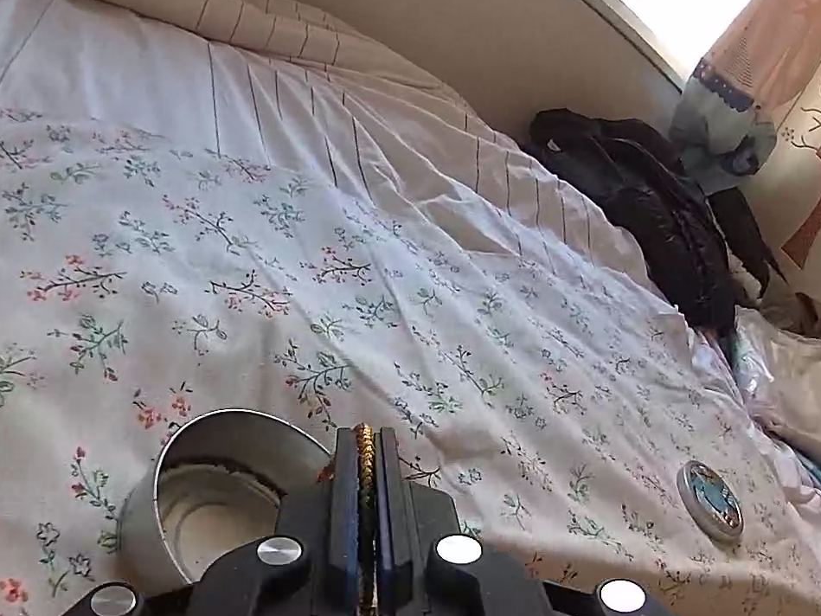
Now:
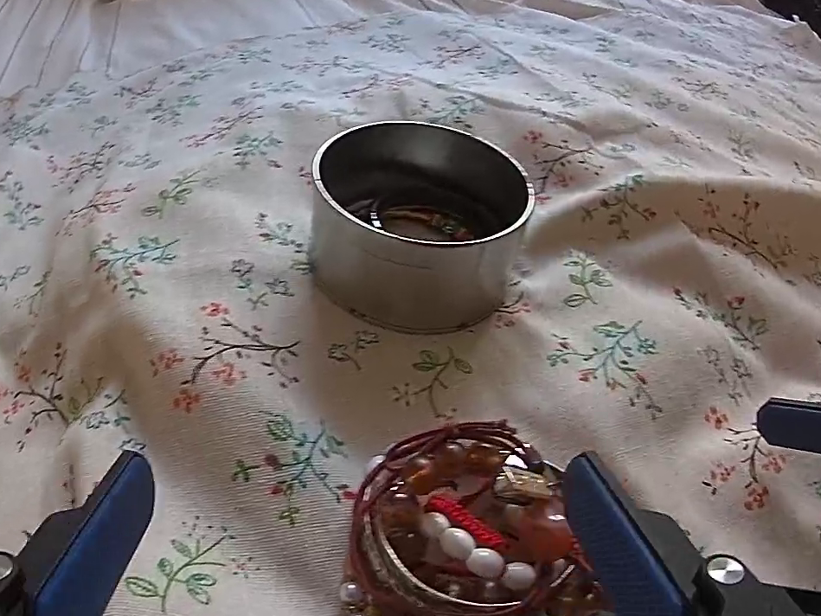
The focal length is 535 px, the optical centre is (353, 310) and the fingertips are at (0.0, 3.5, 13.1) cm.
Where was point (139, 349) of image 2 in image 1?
out of view
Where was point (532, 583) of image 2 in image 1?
out of view
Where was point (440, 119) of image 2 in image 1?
[301, 384]
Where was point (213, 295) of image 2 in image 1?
[12, 565]
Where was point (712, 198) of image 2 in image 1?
[537, 566]
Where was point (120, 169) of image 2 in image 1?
out of view
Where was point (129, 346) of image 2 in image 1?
out of view
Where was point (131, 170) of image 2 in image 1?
out of view
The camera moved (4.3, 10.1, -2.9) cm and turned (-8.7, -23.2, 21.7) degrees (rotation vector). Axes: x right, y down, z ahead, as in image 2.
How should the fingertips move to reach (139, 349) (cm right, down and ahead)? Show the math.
Same point in image 1: out of view, so can't triangulate
Depth by eye ≈ 19.8 cm
Right of the camera ≈ -8.4 cm
Down from the camera ≈ 1.5 cm
From the fingertips = (right, down, depth) - fingertips = (-8.4, 1.5, 19.8) - (0.0, 3.5, 13.1) = (-8.4, -2.0, 6.7) cm
If I closed now, would that point be between the fingertips? no
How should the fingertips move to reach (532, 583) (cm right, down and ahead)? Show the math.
Same point in image 1: out of view, so can't triangulate
Depth by eye ≈ 12.5 cm
Right of the camera ≈ 4.8 cm
Down from the camera ≈ 7.4 cm
From the fingertips = (right, down, depth) - fingertips = (4.8, 7.4, 12.5) - (0.0, 3.5, 13.1) = (4.8, 3.9, -0.6) cm
If I closed now, would that point be between the fingertips? no
